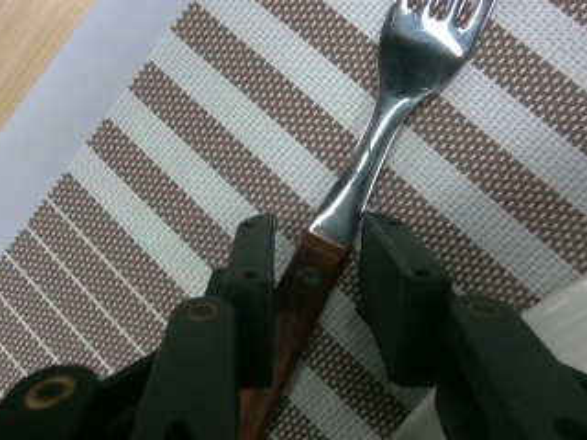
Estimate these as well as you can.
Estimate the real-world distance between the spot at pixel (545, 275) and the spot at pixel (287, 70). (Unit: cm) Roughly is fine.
Approx. 9 cm

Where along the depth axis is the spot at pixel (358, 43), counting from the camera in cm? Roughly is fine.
Approx. 11 cm

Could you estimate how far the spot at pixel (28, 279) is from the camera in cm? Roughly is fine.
Approx. 13 cm

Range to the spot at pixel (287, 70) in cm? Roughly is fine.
Approx. 12 cm

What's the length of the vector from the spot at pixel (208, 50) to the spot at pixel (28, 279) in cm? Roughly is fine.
Approx. 10 cm

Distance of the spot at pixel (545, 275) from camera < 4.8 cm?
Nope

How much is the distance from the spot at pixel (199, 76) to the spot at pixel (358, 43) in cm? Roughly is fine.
Approx. 5 cm

